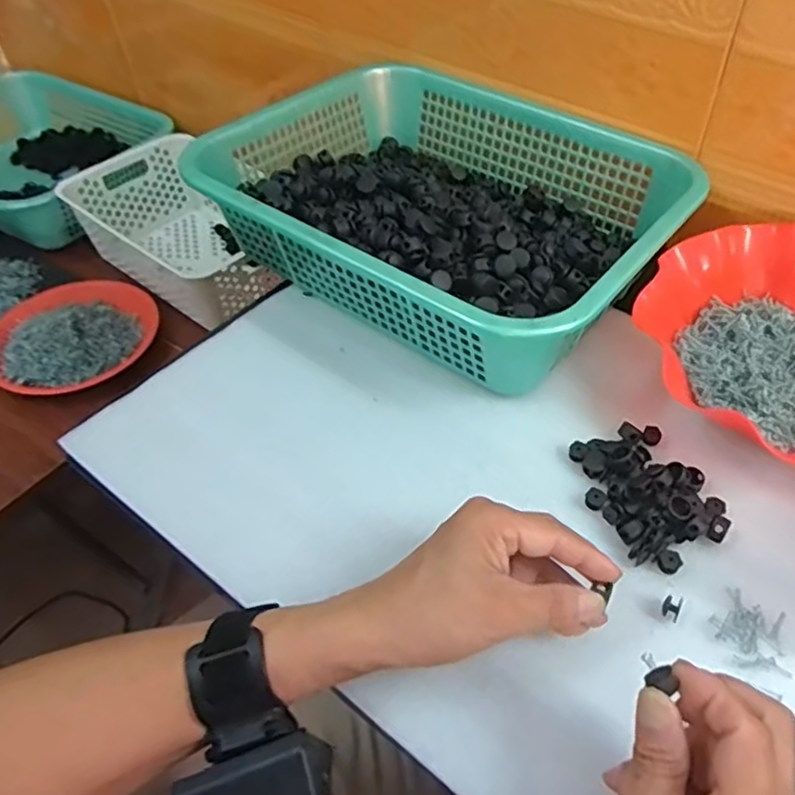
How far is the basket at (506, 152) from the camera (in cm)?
59.2
